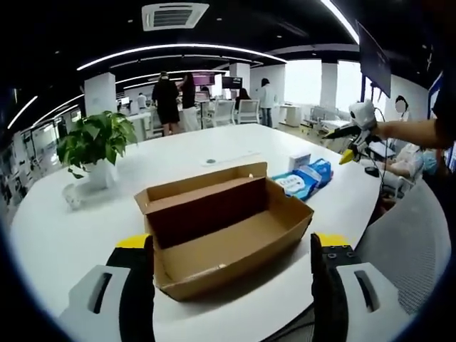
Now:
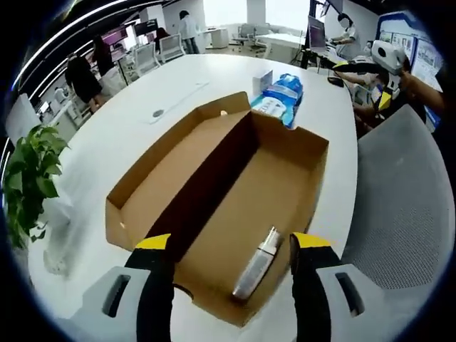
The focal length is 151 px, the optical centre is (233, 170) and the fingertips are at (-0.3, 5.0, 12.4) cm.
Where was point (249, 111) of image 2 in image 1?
[263, 177]
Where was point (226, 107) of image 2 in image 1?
[253, 171]
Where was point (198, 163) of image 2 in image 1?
[210, 193]
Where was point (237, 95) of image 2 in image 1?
[261, 164]
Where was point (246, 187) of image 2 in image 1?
[240, 230]
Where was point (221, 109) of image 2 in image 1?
[250, 172]
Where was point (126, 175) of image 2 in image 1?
[167, 184]
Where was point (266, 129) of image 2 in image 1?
[272, 194]
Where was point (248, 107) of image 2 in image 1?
[264, 174]
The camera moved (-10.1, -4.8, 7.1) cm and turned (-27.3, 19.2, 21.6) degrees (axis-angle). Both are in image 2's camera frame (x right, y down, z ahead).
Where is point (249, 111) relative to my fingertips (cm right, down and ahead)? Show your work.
Match in image 1: (263, 177)
Lens distortion: small
Corrected for the turn = (263, 177) rotated by (27.3, -19.2, -21.6) degrees = (198, 99)
Disparity in x = 198 - 249 = -51 px
Pixels from centre = 198 - 233 = -35 px
Depth = (focal length * move right - pixels from centre * move ahead) / disparity = (151 * (-10.1) - (-35) * 7.1) / (-51) = (-1525.1 - (-248.5)) / (-51) = -1276.6 / (-51) = 25.0 cm
Right of the camera: about 2.7 cm
Down from the camera: about -10.3 cm
From the fingertips = (right, down, depth) - fingertips = (2.7, -10.3, 25.0) - (-0.3, 5.0, 12.4) = (3.0, -15.3, 12.6) cm
Would closing now pinch that exact spot? no
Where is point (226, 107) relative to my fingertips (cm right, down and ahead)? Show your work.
Match in image 1: (253, 171)
Lens distortion: small
Corrected for the turn = (253, 171) rotated by (27.3, -19.2, -21.6) degrees = (185, 95)
Disparity in x = 185 - 226 = -41 px
Pixels from centre = 185 - 233 = -48 px
Depth = (focal length * move right - pixels from centre * move ahead) / disparity = (151 * (-10.1) - (-48) * 7.1) / (-41) = (-1525.1 - (-340.8)) / (-41) = -1184.3 / (-41) = 28.9 cm
Right of the camera: about -1.3 cm
Down from the camera: about -12.8 cm
From the fingertips = (right, down, depth) - fingertips = (-1.3, -12.8, 28.9) - (-0.3, 5.0, 12.4) = (-1.0, -17.8, 16.5) cm
Would closing now pinch that exact spot? no
